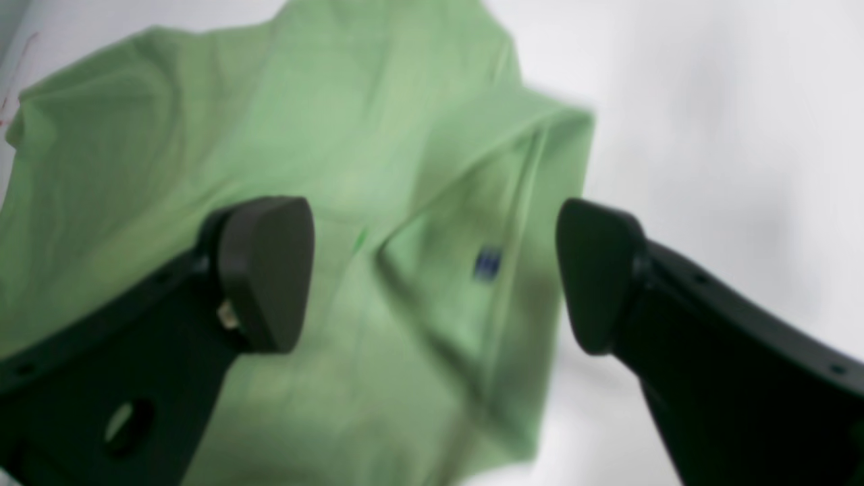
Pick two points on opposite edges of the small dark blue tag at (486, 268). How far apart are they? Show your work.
True size ≈ 1.9 cm
Opposite edges: (484, 280), (490, 247)
Apparent size = √((490 − 484)² + (280 − 247)²) = 34 px
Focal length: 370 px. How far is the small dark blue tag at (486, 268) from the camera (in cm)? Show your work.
Depth = focal length × true size / apparent size = 370 × 1.9 / 34 = 20.7 cm
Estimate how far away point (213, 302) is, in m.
0.070
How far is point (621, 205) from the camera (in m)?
0.190
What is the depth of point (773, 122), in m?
0.175
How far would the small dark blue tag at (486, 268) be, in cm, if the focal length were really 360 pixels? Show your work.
Depth = focal length × true size / apparent size = 360 × 1.9 / 34 = 20.1 cm
